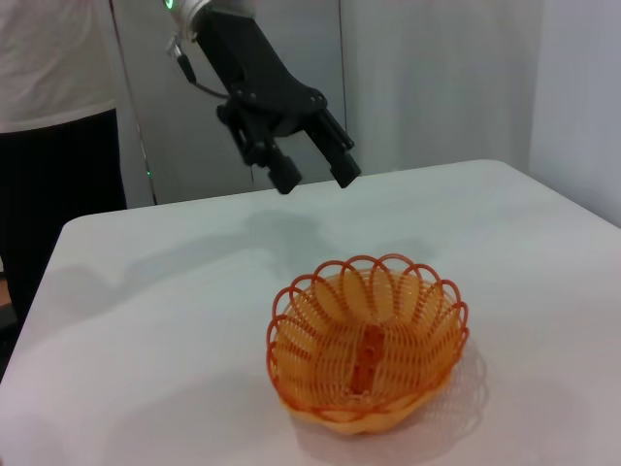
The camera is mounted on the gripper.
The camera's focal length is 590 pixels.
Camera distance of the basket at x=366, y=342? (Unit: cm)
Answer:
The depth of the basket at x=366, y=342 is 47.0 centimetres.
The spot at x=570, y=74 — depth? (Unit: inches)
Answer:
In this image, the depth of the spot at x=570, y=74 is roughly 28.8 inches.
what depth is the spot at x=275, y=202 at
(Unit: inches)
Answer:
From the viewpoint of this photo, the spot at x=275, y=202 is 30.4 inches away.
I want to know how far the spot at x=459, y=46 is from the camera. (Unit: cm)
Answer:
From the lens, the spot at x=459, y=46 is about 123.8 centimetres away.
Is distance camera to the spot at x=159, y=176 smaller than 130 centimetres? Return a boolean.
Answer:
False
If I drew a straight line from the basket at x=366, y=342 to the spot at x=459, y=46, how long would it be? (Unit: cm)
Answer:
The vector from the basket at x=366, y=342 to the spot at x=459, y=46 has a length of 94.2 centimetres.
